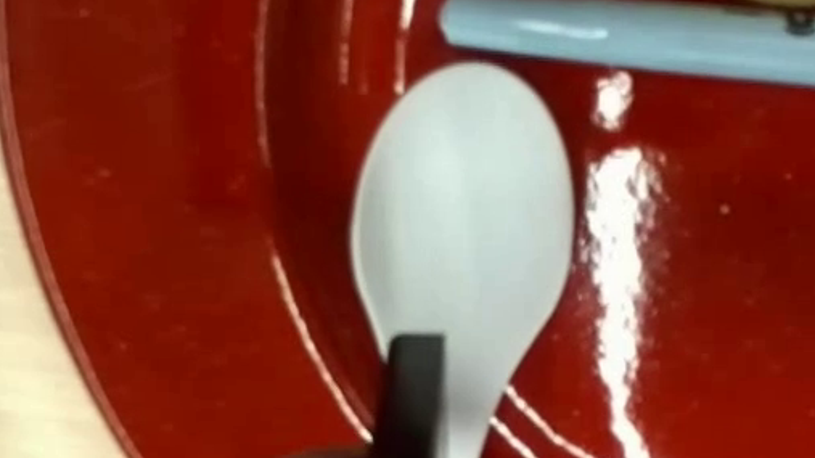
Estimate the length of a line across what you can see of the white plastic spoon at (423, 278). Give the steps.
Actual span ≈ 3.2 cm
Endpoints: (352, 258), (550, 315)
Span in pixels = √((550 - 352)² + (315 - 258)²) = 206 px
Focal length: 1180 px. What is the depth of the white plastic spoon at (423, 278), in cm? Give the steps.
Depth = focal length · actual span / span in pixels = 1180 · 3.2 / 206 = 18.3 cm
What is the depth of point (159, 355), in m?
0.183
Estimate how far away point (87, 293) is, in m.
0.177
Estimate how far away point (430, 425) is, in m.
0.134
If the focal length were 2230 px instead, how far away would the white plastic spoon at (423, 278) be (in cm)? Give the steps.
Depth = focal length · actual span / span in pixels = 2230 · 3.2 / 206 = 34.6 cm
